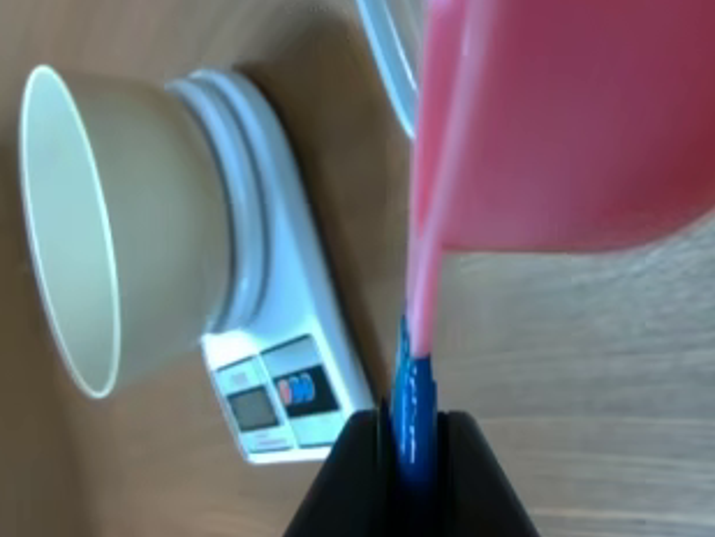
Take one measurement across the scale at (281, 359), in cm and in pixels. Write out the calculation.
Real size ≈ 20.8 cm
Edge pixels: (190, 76), (314, 459)
Size in the image = √((314 - 190)² + (459 - 76)²) = 403 px
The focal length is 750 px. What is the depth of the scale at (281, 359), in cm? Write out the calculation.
Depth = focal length × real size / size in the image = 750 × 20.8 / 403 = 38.7 cm
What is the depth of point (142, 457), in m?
0.716
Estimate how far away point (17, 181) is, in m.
1.040
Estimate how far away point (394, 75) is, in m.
0.189
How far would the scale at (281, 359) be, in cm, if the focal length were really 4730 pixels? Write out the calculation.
Depth = focal length × real size / size in the image = 4730 × 20.8 / 403 = 244.1 cm
